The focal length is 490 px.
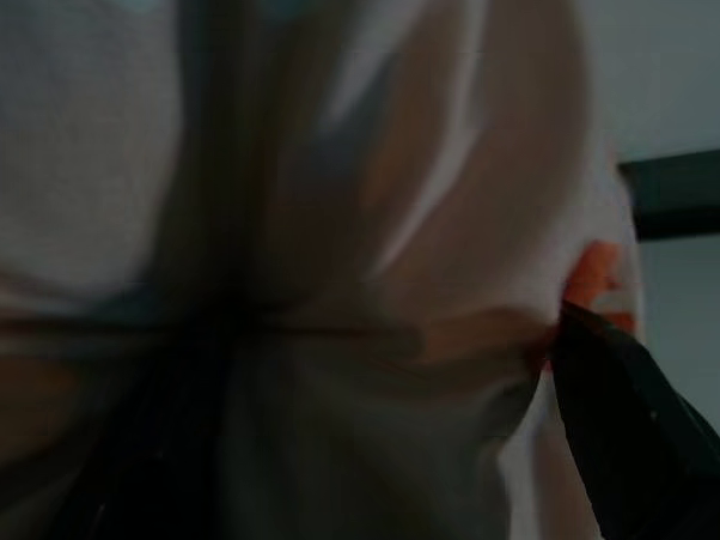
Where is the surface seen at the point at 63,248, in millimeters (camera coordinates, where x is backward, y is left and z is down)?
(-75, 46, -3)

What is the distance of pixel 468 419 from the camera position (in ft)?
0.291

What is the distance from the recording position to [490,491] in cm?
8.7

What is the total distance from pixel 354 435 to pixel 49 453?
0.049 metres

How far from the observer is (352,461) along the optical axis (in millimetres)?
85

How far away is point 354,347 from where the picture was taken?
9.2cm

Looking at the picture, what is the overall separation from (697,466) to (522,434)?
0.102 feet

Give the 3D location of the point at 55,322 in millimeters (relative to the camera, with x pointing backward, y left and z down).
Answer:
(-80, 50, 9)

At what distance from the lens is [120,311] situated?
80mm

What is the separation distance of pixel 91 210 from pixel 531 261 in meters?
0.075

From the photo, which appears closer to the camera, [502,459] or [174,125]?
[174,125]

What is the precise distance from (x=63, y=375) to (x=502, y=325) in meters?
0.076

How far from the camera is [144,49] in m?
0.063

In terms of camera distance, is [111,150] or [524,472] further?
[524,472]

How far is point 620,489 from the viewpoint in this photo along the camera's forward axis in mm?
73

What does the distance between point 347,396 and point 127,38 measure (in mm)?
66

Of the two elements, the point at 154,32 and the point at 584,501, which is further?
the point at 584,501

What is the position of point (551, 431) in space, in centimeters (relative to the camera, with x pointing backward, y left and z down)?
(-9.4, -3.7, 3.1)

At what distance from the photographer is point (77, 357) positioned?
7.9 centimetres

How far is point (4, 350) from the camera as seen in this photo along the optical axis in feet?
0.257

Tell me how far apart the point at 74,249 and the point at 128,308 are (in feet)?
0.041
